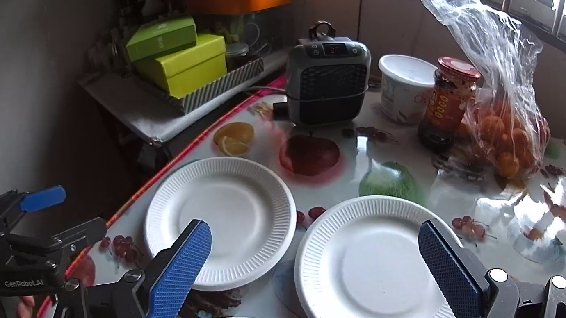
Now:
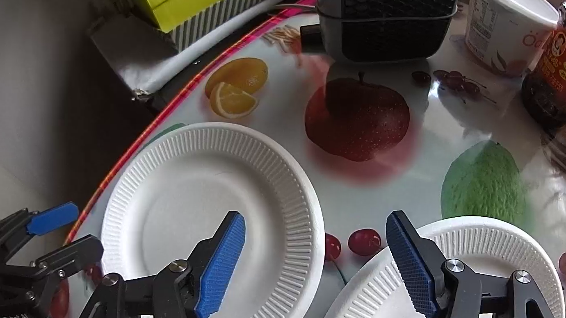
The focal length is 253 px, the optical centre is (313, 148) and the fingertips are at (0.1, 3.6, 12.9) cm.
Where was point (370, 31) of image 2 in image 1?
[316, 106]
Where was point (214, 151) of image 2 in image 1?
[227, 172]
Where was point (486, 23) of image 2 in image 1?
[390, 93]
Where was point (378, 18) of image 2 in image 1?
[320, 98]
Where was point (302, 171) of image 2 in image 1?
[282, 181]
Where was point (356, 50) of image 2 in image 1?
[308, 117]
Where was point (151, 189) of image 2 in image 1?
[184, 194]
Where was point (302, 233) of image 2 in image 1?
[284, 210]
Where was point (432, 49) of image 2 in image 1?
[354, 114]
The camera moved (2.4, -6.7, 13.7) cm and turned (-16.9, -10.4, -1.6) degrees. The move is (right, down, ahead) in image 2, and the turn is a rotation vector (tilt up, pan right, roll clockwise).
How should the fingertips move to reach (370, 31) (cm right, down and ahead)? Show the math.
Same point in image 1: (316, 106)
Lens distortion: too large to triangulate
Depth by eye ≈ 17.6 cm
Right of the camera ≈ 4.4 cm
Down from the camera ≈ -9.0 cm
Offset = (right, down, depth) - fingertips = (4.4, -9.0, 17.6) - (0.1, 3.6, 12.9) = (4.3, -12.6, 4.7) cm
Between the fingers? no
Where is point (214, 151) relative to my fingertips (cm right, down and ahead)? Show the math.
Same point in image 1: (227, 172)
Lens distortion: small
Without the rotation = (227, 172) rotated by (16.9, 10.4, 1.6) degrees = (275, 95)
Parallax in x = 275 - 214 = 61 px
Pixels from centre = 275 - 313 = -38 px
Depth = (focal length × move right - pixels from centre × move ahead) / parallax = (253 × 2.4 - (-38) × 13.7) / 61 = (607.2 - (-520.6)) / 61 = 1127.8 / 61 = 18.5 cm
Right of the camera ≈ -7.6 cm
Down from the camera ≈ 0.2 cm
Offset = (right, down, depth) - fingertips = (-7.6, 0.2, 18.5) - (0.1, 3.6, 12.9) = (-7.7, -3.4, 5.6) cm
Between the fingers? no
